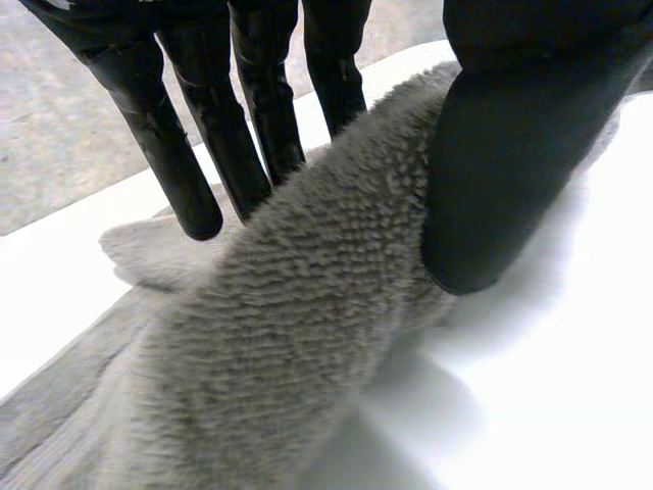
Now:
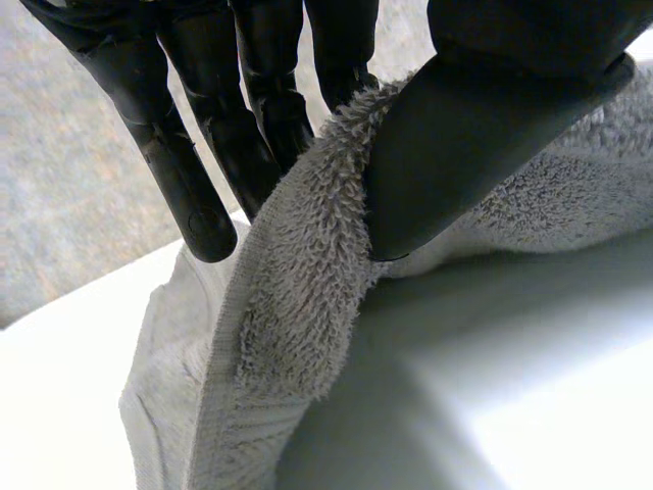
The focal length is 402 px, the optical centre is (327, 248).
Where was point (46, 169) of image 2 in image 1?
out of view
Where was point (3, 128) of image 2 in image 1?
out of view
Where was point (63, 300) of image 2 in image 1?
out of view
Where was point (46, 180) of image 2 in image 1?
out of view
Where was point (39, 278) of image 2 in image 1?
out of view
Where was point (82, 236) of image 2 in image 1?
out of view
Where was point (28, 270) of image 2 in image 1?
out of view
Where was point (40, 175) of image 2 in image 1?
out of view
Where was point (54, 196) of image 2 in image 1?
out of view
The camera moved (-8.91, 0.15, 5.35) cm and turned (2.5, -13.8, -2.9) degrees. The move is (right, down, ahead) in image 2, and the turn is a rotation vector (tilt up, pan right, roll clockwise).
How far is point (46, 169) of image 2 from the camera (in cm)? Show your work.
Same point in image 1: out of view, so can't triangulate
Estimated depth ≈ 59.0 cm
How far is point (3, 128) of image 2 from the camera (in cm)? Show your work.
Same point in image 1: out of view, so can't triangulate
Estimated depth ≈ 56.1 cm
